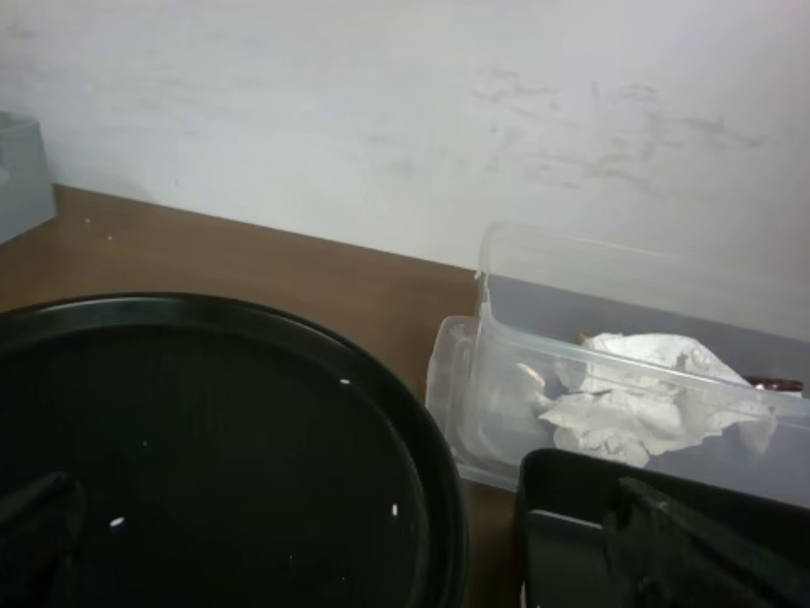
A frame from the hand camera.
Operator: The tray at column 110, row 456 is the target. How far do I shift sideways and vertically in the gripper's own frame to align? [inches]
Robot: 5.3 inches left, 5.5 inches down
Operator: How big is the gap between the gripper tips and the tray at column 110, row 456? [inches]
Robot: 10.3 inches
